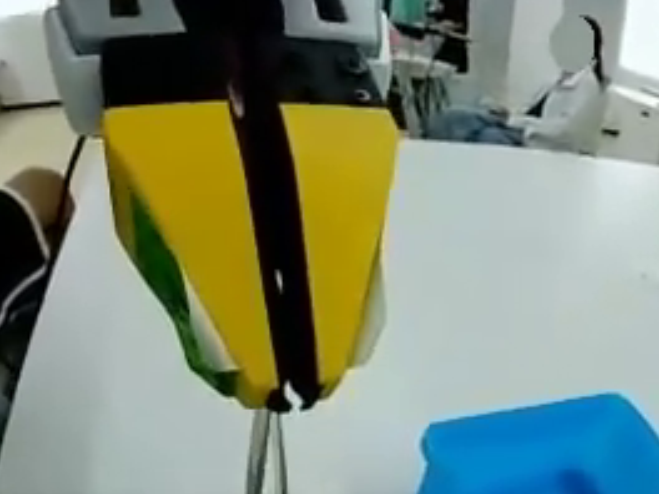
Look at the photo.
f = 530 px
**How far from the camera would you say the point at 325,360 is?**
72 mm

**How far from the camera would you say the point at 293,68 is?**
99 mm

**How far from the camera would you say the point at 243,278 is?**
74 mm

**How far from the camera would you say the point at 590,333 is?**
388 mm

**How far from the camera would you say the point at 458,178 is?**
707 mm

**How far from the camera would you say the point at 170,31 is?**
95 mm

